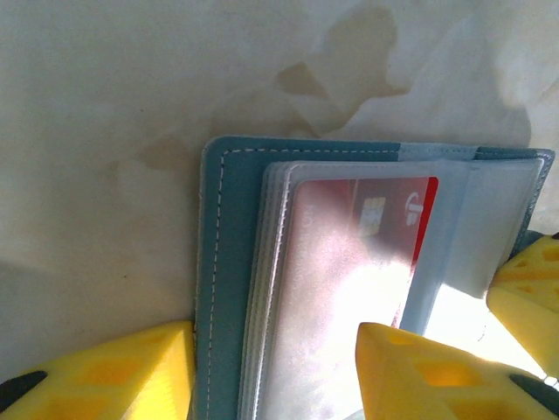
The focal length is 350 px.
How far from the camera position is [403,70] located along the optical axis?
0.10 meters

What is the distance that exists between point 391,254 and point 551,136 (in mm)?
116

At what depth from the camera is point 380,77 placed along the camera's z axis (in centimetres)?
9.7

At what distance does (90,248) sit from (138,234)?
0.033 feet

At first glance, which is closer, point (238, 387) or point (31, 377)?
point (31, 377)

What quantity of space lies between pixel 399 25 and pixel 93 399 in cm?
11.3

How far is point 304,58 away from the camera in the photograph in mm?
83

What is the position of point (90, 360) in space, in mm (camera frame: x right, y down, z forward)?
(-38, 30, 70)

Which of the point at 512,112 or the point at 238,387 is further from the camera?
the point at 512,112

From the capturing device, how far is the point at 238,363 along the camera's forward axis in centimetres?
9.9

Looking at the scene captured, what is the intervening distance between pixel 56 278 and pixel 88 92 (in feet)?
0.13

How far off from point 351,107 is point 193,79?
0.147 feet

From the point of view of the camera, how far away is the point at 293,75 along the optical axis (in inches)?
3.28

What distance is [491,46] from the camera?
11.6 cm

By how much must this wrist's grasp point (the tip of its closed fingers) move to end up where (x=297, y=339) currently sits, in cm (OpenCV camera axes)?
(0.6, 0.1, 0.3)

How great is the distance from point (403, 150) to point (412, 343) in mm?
59

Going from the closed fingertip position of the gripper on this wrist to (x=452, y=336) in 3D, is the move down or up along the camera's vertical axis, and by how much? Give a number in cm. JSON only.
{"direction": "down", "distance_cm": 2.6}

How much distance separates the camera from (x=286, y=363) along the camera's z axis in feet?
0.32

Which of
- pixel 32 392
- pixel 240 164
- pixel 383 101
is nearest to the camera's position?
pixel 32 392

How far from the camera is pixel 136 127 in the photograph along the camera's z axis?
0.07 meters

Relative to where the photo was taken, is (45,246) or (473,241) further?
(473,241)

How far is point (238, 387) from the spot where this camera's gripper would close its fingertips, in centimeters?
2.2

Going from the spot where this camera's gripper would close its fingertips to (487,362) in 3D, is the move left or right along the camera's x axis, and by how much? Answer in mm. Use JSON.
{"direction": "right", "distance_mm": 43}

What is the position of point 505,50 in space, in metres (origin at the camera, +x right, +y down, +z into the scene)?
(0.082, -0.057, 0.120)

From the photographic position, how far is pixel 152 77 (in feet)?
0.22

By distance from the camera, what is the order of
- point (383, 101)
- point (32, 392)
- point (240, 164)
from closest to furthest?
point (32, 392) → point (240, 164) → point (383, 101)

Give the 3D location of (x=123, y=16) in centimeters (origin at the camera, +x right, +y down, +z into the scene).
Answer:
(-2.8, -3.6, 6.3)
